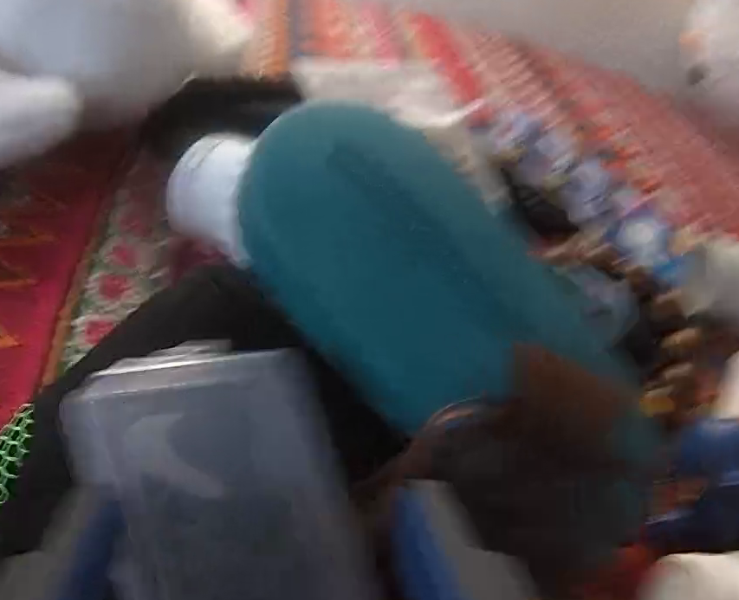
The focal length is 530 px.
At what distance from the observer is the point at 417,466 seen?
12.0 cm

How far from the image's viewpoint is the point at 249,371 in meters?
0.114

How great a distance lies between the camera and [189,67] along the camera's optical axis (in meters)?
0.216

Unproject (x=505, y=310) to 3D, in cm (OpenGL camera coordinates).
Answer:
(3.2, -0.2, -12.7)

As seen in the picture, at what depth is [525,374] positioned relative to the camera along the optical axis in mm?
122

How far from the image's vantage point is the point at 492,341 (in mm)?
126

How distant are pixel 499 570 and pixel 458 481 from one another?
0.035m

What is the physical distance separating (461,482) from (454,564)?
0.112ft

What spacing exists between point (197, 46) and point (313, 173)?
0.136 m

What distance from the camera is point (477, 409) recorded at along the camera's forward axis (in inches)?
4.78

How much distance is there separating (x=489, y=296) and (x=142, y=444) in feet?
0.270

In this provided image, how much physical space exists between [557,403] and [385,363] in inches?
1.65

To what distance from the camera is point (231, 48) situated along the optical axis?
233mm

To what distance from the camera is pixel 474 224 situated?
0.130 metres

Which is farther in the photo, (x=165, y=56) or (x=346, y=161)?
(x=165, y=56)

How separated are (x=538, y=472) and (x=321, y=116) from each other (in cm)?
9.8

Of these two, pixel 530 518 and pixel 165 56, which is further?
pixel 165 56

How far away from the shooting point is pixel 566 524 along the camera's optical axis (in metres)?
0.126

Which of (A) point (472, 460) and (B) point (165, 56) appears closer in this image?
(A) point (472, 460)

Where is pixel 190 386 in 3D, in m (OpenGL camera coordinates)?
(-0.036, -0.018, -0.107)

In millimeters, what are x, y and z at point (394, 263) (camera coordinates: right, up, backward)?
(6, 8, -125)
